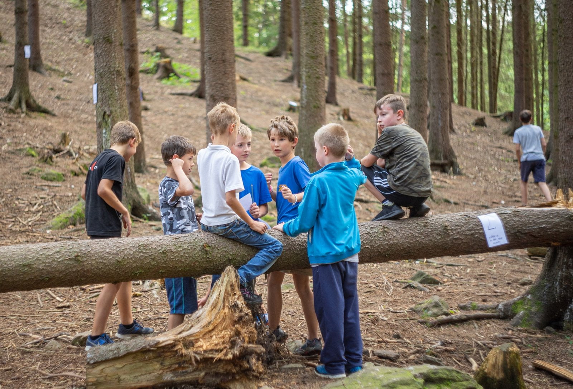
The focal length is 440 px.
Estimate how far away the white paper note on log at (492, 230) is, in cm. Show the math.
Edges: (488, 213), (499, 245)
Real size ≈ 32.8 cm
Size in the image = √((499 − 488)² + (245 − 213)²) = 34 px
Distance from the camera = focal length × real size / size in the image = 440 × 32.8 / 34 = 424.5 cm
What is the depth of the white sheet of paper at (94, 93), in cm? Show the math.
Edges: (95, 83), (95, 104)
Real size ≈ 33.0 cm
Size in the image = 104 − 83 = 21 px
Distance from the camera = focal length × real size / size in the image = 440 × 33.0 / 21 = 691.4 cm
